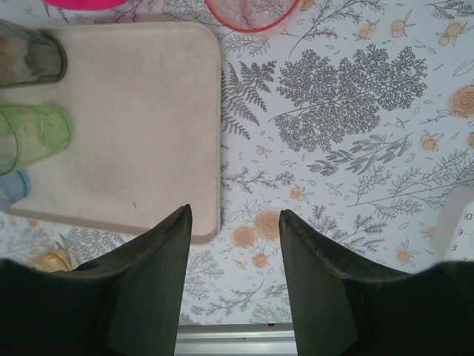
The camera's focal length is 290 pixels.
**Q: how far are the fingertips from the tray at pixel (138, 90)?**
27.0 cm

